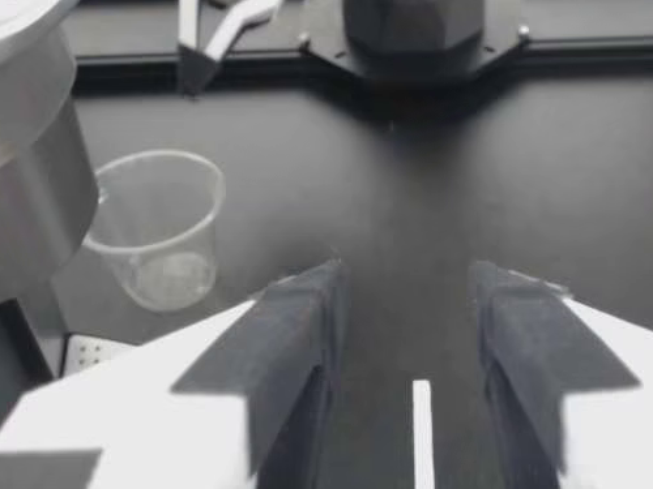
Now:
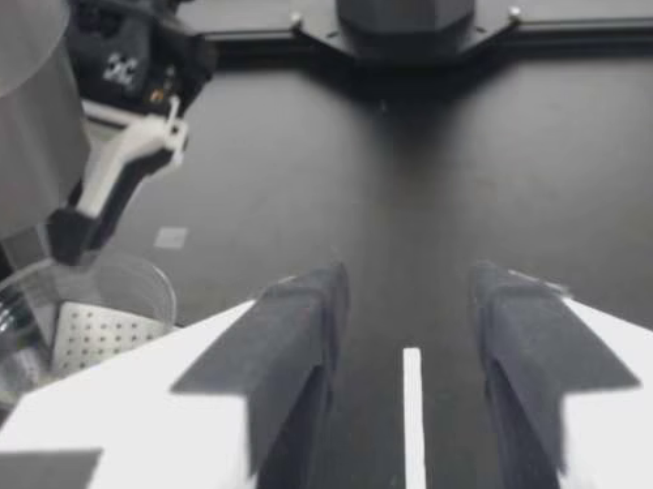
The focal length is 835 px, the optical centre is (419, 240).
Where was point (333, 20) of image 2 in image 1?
[341, 40]
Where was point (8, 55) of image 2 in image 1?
[14, 121]
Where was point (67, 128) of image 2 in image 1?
[77, 180]
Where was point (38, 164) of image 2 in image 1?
[45, 223]
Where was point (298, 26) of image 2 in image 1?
[306, 46]
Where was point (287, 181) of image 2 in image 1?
[296, 206]
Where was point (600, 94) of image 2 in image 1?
[609, 114]
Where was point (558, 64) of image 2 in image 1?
[567, 83]
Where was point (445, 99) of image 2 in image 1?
[454, 120]
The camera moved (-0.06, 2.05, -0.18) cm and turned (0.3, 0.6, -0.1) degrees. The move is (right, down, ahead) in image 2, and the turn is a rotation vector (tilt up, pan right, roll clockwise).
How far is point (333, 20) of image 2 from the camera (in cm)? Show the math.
In image 1: (341, 40)
Lens distortion: small
Without the rotation = (341, 40) rotated by (-0.3, -0.6, 0.1) degrees = (333, 44)
Disparity in y = 44 - 20 = 24 px
Pixels from centre = 44 - 240 = -196 px
Depth = (focal length × move down - pixels from centre × move ahead) / disparity = (835 × 2.05 - (-196) × (-0.18)) / 24 = (1711.75 - 35.28) / 24 = 1676.47 / 24 = 69.9 cm
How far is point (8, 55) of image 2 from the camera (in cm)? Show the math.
In image 1: (14, 121)
Lens distortion: small
Without the rotation = (14, 121) rotated by (-0.3, -0.6, 0.1) degrees = (4, 124)
Disparity in y = 124 - 55 = 69 px
Pixels from centre = 124 - 240 = -116 px
Depth = (focal length × move down - pixels from centre × move ahead) / disparity = (835 × 2.05 - (-116) × (-0.18)) / 69 = (1711.75 - 20.88) / 69 = 1690.87 / 69 = 24.5 cm
